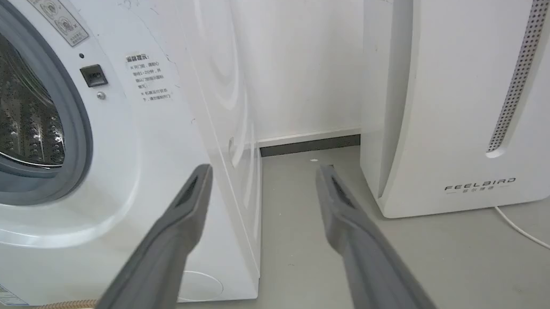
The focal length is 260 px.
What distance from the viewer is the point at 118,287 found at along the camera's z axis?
57 mm

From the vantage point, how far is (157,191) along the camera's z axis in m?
0.334

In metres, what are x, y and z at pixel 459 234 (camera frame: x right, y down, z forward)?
(0.398, 0.175, 0.582)

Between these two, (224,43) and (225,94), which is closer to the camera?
(225,94)

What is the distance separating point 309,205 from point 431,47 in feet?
1.519

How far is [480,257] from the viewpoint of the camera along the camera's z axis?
1.745ft

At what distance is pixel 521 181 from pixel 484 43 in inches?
13.54

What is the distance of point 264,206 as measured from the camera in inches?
29.25

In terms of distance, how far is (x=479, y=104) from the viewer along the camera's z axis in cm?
43.9

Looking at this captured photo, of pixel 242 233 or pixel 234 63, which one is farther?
pixel 234 63

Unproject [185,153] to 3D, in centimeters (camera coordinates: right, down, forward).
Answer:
(-10.6, -0.1, 30.2)

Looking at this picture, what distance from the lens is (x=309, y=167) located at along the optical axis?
855mm

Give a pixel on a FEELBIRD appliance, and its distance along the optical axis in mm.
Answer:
(452,101), 437 mm

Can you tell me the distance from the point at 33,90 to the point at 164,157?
0.554m

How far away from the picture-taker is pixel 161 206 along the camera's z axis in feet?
1.145

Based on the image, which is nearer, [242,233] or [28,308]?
[242,233]

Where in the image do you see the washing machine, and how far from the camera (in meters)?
[159,128], 0.282 meters

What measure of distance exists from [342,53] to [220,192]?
0.566 meters

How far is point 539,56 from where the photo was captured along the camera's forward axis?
396mm
